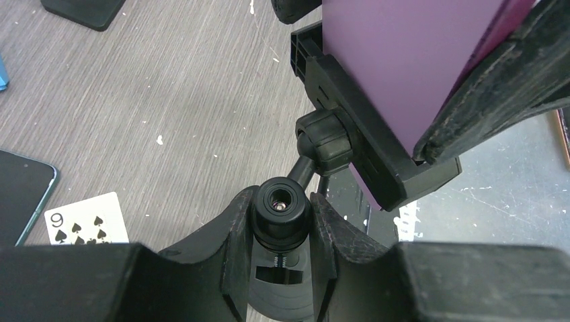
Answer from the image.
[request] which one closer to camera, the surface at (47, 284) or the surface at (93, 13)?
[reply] the surface at (47, 284)
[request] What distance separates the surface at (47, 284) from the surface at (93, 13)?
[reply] 41.0 cm
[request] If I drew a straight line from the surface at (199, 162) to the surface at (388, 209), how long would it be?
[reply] 25.2 cm
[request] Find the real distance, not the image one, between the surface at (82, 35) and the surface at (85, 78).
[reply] 5.6 cm
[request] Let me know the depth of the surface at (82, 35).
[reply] 33.2 cm
